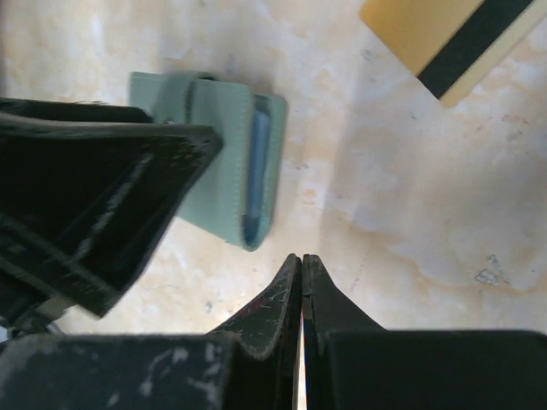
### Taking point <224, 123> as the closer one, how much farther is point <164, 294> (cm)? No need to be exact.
Something like 11 centimeters.

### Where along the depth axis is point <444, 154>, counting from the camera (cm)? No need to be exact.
Roughly 14 centimeters from the viewpoint.

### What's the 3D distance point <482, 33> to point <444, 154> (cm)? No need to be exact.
It's about 4 centimeters.

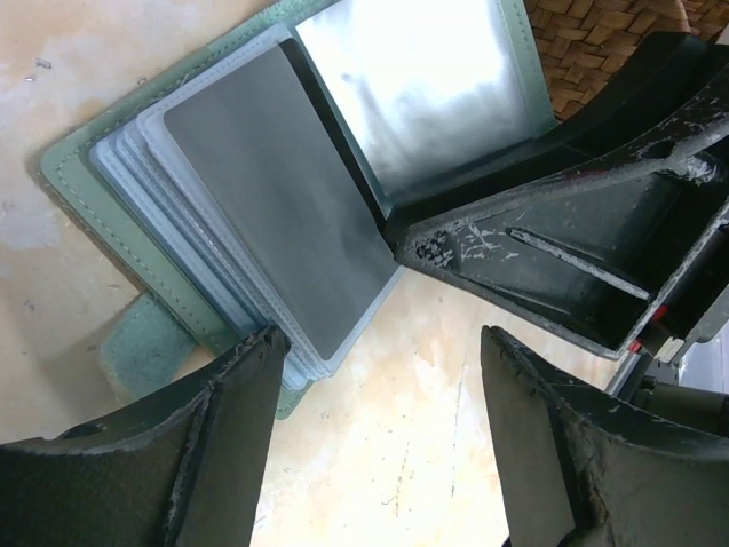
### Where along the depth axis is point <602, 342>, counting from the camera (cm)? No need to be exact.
Roughly 16 centimeters from the viewpoint.

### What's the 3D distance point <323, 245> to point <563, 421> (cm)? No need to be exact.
It's about 10 centimeters.

